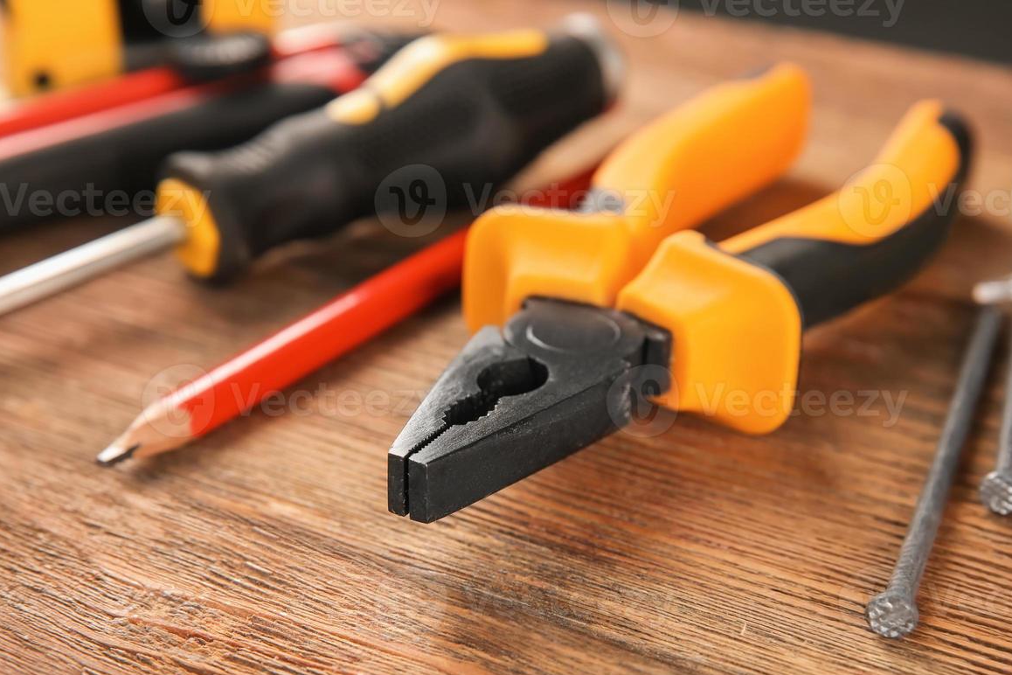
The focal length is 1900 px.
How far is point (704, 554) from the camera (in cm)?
33.2
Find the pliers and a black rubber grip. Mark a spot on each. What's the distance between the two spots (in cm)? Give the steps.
Pliers: pixel (665, 290), depth ≈ 34.4 cm
Black rubber grip: pixel (397, 147), depth ≈ 41.8 cm
Difference in the image plane ≈ 6.3 cm
Depth difference = 41.8 − 34.4 = 7.4 cm
Distance = √(difference in the image plane² + depth difference²) = √(6.3² + 7.4²) = 9.7 cm
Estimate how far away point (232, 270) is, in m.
0.401
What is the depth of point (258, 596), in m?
0.322
